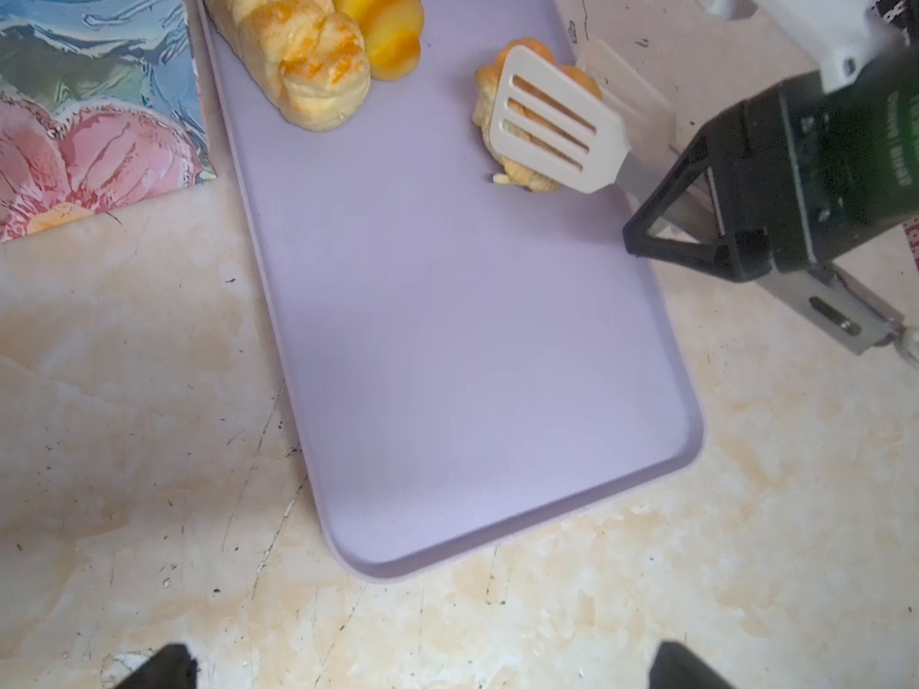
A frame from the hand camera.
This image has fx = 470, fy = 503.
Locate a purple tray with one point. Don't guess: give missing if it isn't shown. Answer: (465, 355)
